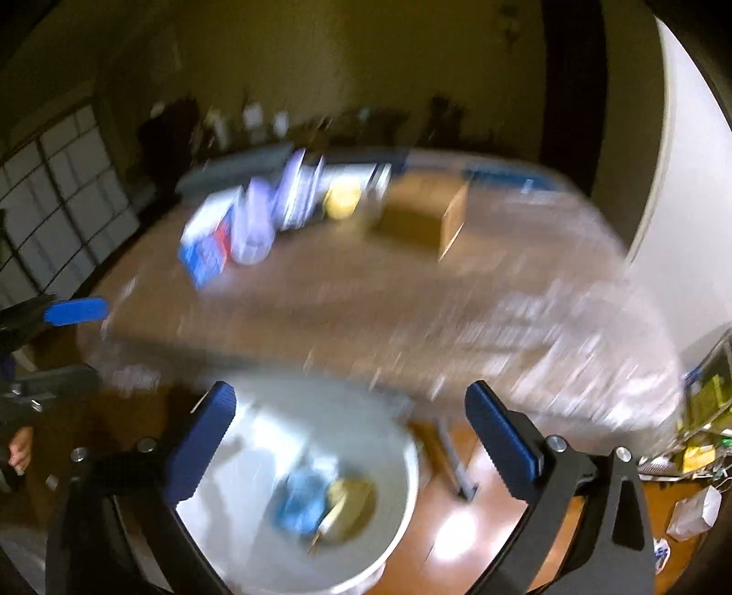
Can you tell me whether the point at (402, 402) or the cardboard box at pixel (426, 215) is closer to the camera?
point at (402, 402)

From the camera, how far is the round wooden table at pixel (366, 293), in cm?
21.8

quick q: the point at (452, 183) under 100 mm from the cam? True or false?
False.

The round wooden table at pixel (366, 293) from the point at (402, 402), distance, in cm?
8.6

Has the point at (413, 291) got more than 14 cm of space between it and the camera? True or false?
True.

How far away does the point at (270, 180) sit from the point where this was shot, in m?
0.411

